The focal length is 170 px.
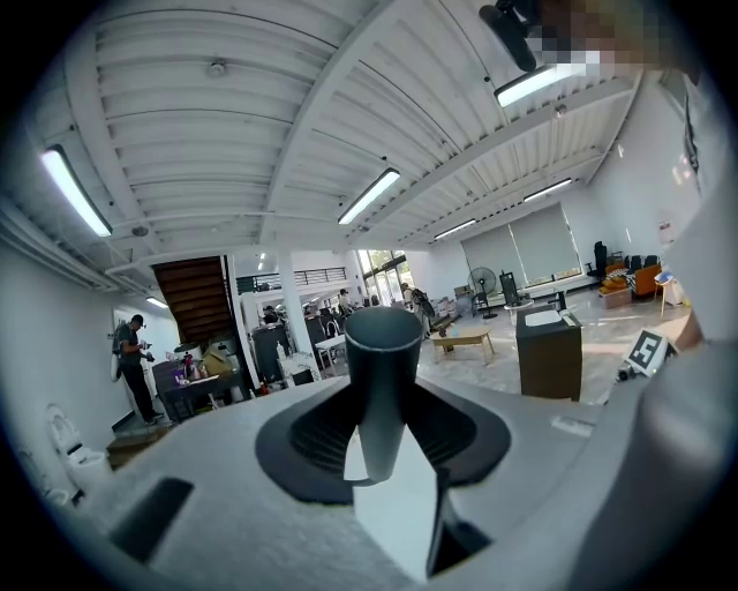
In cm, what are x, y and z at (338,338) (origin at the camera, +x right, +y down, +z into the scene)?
(-66.3, 86.9, 316.5)

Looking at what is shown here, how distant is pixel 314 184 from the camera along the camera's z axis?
1.921m

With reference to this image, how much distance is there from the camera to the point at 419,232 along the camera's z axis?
181.36 inches

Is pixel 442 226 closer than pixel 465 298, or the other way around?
pixel 442 226

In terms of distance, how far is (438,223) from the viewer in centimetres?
429.8

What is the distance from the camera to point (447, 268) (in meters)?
5.587

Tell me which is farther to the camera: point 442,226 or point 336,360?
point 442,226

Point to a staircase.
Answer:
(193, 300)

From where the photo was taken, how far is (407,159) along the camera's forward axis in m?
1.847

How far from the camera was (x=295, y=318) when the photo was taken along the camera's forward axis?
277.2cm

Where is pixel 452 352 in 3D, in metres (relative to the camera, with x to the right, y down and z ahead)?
(1.461, 1.118, 2.976)

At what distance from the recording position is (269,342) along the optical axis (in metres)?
2.575

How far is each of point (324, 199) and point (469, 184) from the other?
255.6 cm

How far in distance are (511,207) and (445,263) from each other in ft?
8.954

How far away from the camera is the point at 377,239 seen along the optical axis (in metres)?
4.492

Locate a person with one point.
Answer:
[128, 361]

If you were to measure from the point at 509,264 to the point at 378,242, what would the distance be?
13.409 feet

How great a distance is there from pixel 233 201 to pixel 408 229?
12.297 feet

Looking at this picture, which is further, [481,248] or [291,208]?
[481,248]
